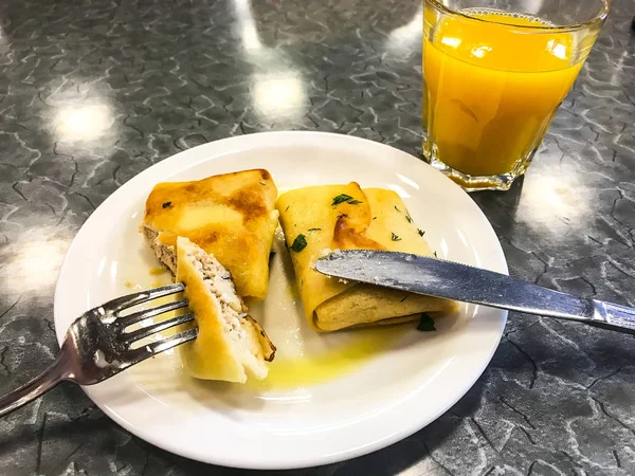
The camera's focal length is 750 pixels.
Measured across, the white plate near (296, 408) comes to 18.7 cm.
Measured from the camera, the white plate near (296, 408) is 29.8 cm away.
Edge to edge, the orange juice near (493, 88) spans 7.3 cm.
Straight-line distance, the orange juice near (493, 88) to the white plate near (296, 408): 19.1 cm.
